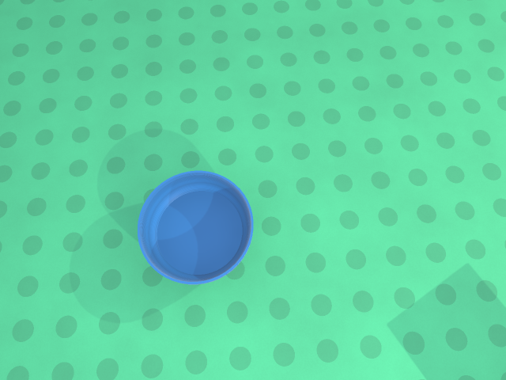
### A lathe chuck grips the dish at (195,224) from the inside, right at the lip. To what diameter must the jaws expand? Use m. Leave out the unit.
0.07

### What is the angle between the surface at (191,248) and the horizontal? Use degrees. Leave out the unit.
0

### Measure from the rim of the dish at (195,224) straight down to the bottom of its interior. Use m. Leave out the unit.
0.02

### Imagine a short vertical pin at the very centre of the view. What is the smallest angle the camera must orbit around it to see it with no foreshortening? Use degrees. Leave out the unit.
71

